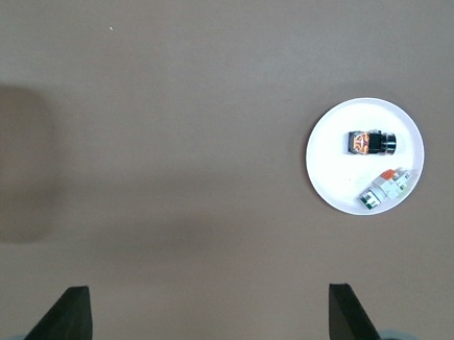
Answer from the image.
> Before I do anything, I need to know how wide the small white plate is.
roughly 18.6 cm
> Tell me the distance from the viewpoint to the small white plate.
roughly 64.6 cm
